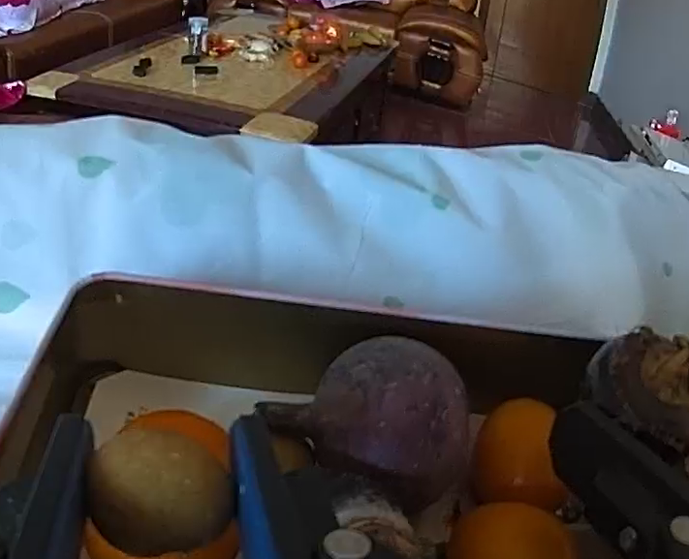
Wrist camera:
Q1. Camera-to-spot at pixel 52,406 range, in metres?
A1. 0.152

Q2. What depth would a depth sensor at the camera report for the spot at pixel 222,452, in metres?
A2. 0.141

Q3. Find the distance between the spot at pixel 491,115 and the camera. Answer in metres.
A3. 3.311

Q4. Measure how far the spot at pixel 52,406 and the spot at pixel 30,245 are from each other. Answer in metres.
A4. 0.069

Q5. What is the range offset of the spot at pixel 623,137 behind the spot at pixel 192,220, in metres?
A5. 2.991

